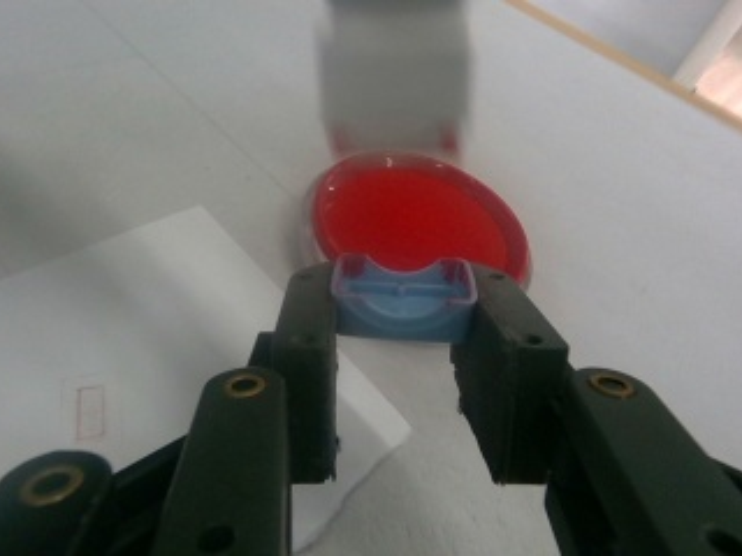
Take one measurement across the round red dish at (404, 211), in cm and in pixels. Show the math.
Physical span ≈ 7.4 cm
Opposite edges: (311, 202), (521, 224)
Span in pixels = √((521 - 311)² + (224 - 202)²) = 211 px
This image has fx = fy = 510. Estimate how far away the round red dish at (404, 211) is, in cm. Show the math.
Distance = focal length × physical span / span in pixels = 510 × 7.4 / 211 = 17.9 cm
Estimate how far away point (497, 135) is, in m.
0.248
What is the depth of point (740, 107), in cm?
209.4
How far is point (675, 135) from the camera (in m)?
0.294
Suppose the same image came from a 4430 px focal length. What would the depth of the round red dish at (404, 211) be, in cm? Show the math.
Distance = focal length × physical span / span in pixels = 4430 × 7.4 / 211 = 155.4 cm
